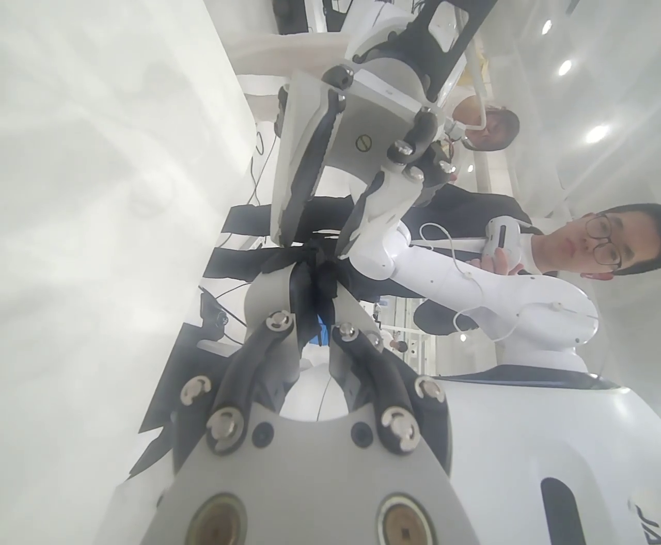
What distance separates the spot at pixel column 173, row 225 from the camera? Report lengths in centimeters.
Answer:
32.6 centimeters
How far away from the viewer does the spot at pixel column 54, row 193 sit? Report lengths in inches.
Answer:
8.1 inches
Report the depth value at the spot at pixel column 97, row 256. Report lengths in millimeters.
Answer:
242 millimeters
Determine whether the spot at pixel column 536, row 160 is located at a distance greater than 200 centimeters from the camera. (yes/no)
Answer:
yes
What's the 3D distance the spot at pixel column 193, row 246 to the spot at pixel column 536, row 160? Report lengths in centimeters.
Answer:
575.2 centimeters
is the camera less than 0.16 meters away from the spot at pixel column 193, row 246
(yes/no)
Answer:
no
